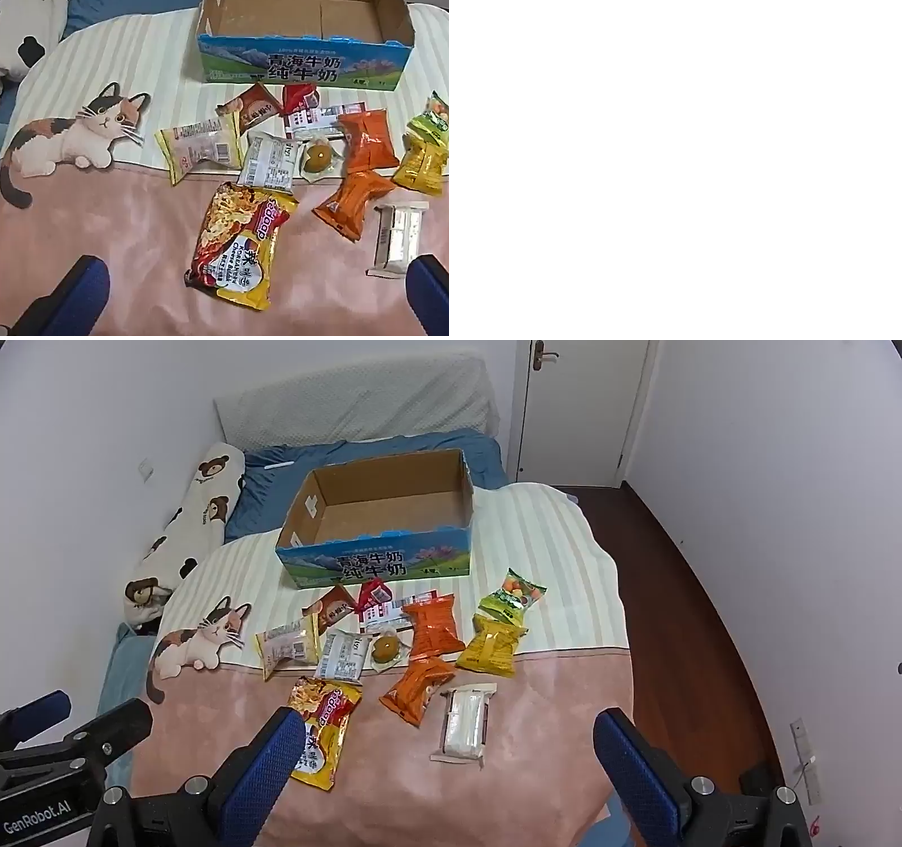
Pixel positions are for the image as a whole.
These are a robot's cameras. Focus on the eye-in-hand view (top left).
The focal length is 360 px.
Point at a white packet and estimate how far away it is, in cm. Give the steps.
Location: (269, 161)
Endpoints: (245, 157), (295, 167)
Span in the image = √((295 − 245)² + (167 − 157)²) = 51 px
Actual span ≈ 6.3 cm
Distance = focal length × actual span ÷ span in the image = 360 × 6.3 ÷ 51 = 44.5 cm
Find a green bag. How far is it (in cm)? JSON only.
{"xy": [440, 117], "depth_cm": 46.2}
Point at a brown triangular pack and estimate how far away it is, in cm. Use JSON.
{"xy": [252, 111], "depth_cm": 48.5}
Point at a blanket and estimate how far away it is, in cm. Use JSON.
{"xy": [137, 234], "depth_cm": 41.1}
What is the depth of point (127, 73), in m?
0.511
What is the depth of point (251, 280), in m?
0.388
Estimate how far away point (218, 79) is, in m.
0.505
